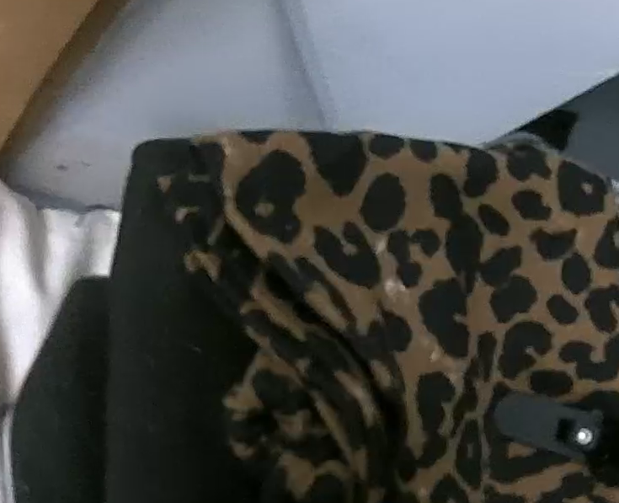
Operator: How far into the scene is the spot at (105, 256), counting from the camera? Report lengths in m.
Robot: Depth: 0.256 m.
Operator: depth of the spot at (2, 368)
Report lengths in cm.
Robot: Roughly 19.6 cm.
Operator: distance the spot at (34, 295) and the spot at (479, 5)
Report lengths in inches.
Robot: Around 8.2 in.
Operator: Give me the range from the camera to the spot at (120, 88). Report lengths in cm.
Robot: The camera is 24.2 cm from the spot at (120, 88).
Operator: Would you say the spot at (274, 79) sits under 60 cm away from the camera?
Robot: Yes.
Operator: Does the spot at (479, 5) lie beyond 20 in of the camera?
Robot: No.
